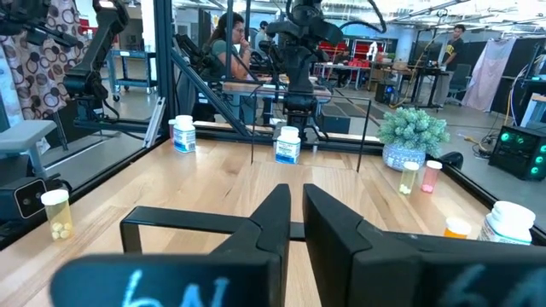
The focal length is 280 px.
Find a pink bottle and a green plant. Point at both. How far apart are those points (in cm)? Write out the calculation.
Pink bottle: pixel (432, 165), depth: about 54.3 cm
Green plant: pixel (412, 130), depth: about 59.9 cm
Gap in the image plane: about 7.3 cm
Depth gap = 59.9 - 54.3 = 5.6 cm
Distance = sqrt(gap in the image plane^2 + depth gap^2) = sqrt(7.3^2 + 5.6^2) = 9.2 cm
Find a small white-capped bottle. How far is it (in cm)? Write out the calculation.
Location: (184, 129)
Edge pixels: (184, 115), (184, 152)
Size in the image = 152 - 115 = 37 px
True size: about 9.0 cm
Distance = focal length * true size / size in the image = 280 * 9.0 / 37 = 68.1 cm
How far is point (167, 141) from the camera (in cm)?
74.4
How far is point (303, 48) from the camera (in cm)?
57.5
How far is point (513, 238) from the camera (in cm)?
32.9
